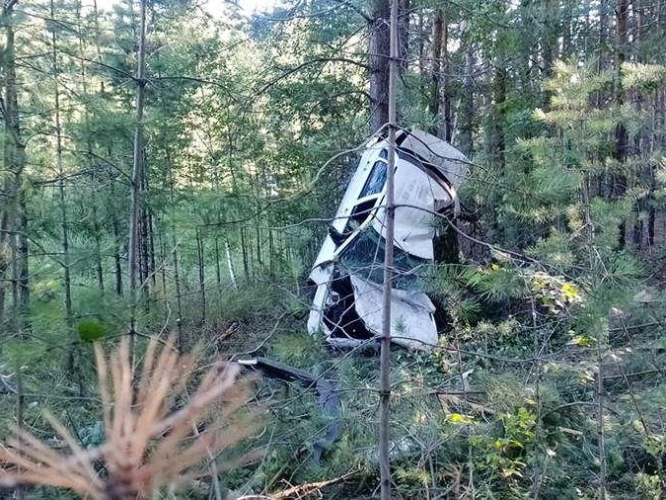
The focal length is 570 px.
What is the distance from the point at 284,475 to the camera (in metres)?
4.74

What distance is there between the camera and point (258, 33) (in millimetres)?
6590

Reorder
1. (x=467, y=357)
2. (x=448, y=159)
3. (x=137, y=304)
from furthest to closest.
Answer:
(x=467, y=357) > (x=137, y=304) > (x=448, y=159)

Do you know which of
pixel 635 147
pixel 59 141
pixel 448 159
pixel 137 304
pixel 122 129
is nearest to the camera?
pixel 448 159

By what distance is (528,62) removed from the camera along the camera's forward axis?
11932 millimetres

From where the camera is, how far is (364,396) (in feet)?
17.3

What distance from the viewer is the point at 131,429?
0.65m

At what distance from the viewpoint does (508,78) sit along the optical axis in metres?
11.8

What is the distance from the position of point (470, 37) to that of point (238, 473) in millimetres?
8301

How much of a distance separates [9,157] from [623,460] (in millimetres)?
5212

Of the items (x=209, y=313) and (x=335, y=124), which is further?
(x=335, y=124)

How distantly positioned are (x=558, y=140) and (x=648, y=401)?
361 centimetres

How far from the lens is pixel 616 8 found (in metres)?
10.5

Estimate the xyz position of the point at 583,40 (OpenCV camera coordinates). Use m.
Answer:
(5.33, -4.45, 11.71)

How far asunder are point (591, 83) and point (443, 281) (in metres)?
1.84

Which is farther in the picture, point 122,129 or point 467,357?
point 467,357

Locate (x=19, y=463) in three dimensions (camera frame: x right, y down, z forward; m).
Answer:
(-0.36, 0.25, 0.68)

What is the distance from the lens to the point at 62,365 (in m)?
3.84

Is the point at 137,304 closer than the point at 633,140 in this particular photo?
Yes

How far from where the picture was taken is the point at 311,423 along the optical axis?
453 centimetres

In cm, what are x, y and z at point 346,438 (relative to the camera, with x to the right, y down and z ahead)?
(12, 152, 459)

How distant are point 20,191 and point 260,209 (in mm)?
1879

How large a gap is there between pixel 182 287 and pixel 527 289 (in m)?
4.44
